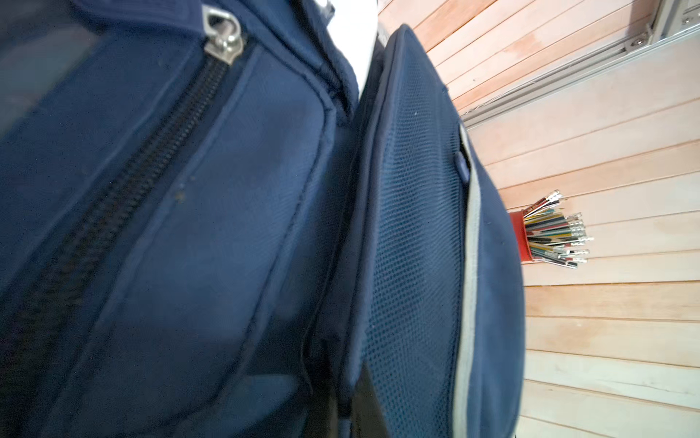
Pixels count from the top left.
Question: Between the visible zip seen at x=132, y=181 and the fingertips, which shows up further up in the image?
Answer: the visible zip seen at x=132, y=181

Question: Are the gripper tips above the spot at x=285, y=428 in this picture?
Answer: yes

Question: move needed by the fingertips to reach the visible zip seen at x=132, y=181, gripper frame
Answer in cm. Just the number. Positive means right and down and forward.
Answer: (-4.9, -7.0, -0.4)

